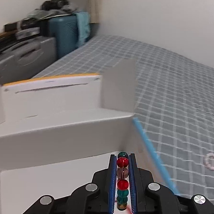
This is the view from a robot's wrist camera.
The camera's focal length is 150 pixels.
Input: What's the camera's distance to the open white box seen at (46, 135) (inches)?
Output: 10 in or so.
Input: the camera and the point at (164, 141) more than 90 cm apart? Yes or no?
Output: No.
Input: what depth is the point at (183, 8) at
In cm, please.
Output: The depth is 84 cm.
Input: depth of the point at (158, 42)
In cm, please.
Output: The point at (158, 42) sits about 107 cm away.
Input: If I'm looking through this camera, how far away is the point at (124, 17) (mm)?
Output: I'd say 1050 mm.
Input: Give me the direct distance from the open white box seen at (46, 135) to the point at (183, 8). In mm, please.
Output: Looks like 1219 mm.
